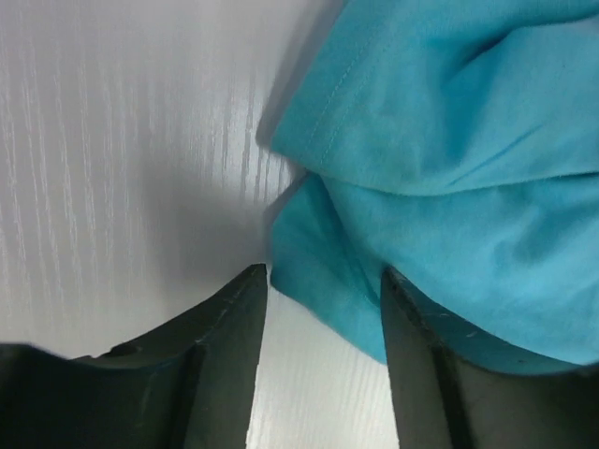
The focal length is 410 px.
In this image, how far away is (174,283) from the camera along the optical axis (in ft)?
0.457

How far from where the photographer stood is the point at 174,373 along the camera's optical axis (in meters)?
0.062

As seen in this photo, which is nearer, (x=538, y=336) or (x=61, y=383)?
(x=61, y=383)

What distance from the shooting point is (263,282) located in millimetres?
143

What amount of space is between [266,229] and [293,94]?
49 mm

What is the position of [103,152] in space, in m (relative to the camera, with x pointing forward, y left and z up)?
(0.118, 0.056, 0.021)

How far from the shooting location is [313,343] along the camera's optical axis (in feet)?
0.577

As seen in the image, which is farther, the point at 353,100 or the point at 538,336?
the point at 538,336

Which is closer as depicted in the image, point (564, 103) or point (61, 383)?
point (61, 383)

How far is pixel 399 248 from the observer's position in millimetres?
149

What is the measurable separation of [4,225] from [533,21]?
182mm

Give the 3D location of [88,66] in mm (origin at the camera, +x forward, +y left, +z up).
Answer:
(111, 57, 42)

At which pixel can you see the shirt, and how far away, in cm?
(496, 187), 15.6 cm

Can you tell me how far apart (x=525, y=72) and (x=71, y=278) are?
165mm

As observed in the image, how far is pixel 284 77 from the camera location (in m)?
0.136

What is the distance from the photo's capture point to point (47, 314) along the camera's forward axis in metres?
0.123

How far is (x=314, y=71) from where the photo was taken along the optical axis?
5.21 inches

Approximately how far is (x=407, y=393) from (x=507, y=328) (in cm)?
10.1
